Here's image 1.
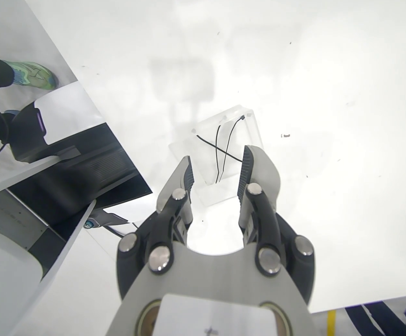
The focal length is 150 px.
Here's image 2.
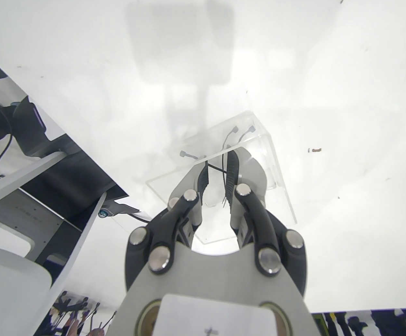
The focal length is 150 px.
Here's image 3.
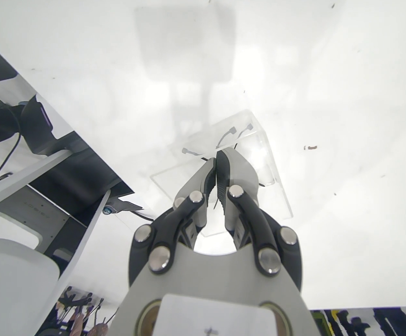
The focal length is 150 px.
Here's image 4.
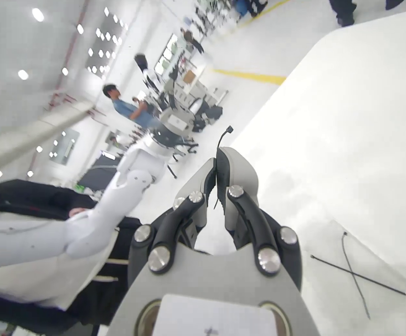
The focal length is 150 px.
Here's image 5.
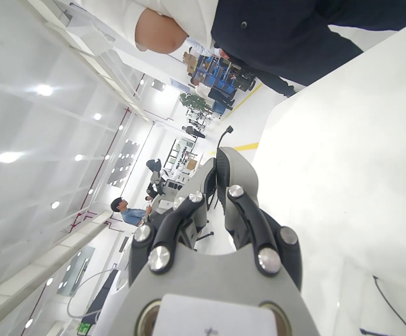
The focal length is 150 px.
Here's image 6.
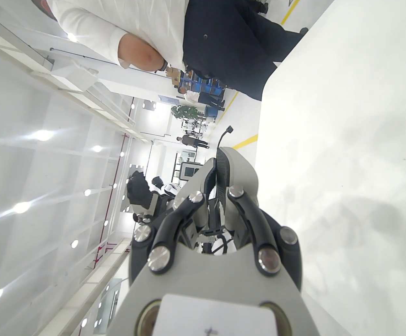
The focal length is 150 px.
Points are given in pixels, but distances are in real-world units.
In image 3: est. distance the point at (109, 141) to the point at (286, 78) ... 7 inches.
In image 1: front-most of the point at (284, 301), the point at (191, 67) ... The point at (284, 301).
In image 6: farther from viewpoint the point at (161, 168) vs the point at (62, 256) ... The point at (161, 168).
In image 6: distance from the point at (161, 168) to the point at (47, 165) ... 142 inches.
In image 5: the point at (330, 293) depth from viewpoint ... 9 inches.
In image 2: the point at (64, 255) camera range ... 18 inches.
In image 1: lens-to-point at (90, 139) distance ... 23 inches.
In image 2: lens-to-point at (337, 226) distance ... 7 inches.
